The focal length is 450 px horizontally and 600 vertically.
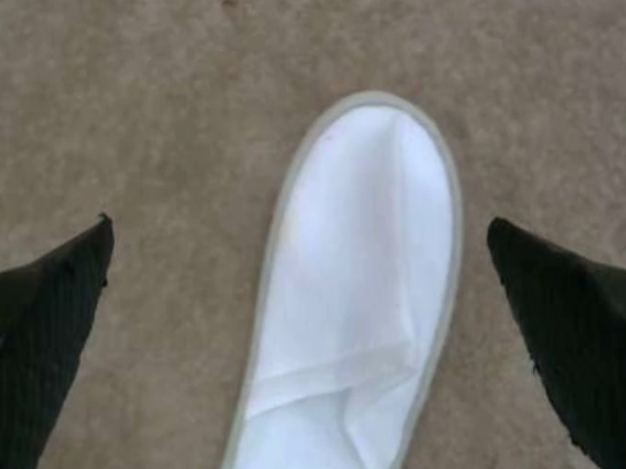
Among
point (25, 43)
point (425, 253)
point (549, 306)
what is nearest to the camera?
point (549, 306)

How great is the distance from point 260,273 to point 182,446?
92mm

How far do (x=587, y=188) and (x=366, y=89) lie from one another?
0.144 metres

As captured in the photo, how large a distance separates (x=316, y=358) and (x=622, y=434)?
0.556 feet

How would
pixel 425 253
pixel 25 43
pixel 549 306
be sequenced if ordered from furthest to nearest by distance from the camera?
pixel 25 43, pixel 425 253, pixel 549 306

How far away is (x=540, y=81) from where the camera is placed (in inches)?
12.11

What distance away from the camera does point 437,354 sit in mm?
273

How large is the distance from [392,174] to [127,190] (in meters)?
0.172

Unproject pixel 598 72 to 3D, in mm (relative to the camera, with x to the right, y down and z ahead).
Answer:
(184, -79, 309)

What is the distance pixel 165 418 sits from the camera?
26.6 centimetres

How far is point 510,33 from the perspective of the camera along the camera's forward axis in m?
0.313

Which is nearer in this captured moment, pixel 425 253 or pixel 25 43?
pixel 425 253

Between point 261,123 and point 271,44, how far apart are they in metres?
0.045

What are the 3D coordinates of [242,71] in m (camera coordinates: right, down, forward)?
(-0.050, -0.085, 0.306)

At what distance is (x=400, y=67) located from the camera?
0.307m

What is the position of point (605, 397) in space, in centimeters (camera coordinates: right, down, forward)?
(5.5, 2.3, 9.0)

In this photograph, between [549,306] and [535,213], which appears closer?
[549,306]

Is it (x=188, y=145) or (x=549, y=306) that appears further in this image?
(x=188, y=145)

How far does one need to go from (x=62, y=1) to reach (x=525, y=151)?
33.3 cm

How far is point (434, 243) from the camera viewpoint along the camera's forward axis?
0.865 ft

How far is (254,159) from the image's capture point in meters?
0.295

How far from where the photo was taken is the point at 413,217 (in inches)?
9.97

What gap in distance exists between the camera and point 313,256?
0.833ft
